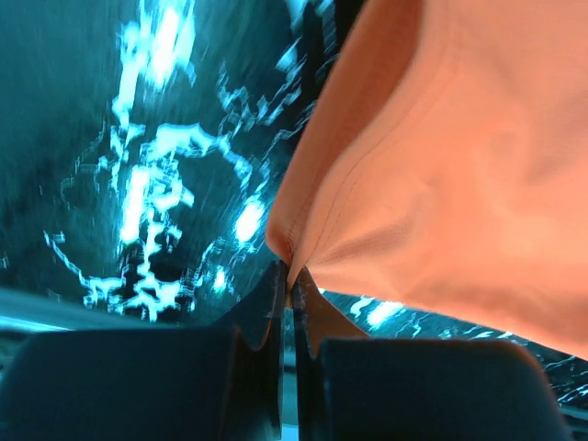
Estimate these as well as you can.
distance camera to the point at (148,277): 214mm
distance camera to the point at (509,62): 129mm
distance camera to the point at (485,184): 164mm
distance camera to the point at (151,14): 116mm
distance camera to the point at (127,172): 160mm
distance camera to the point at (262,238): 191mm
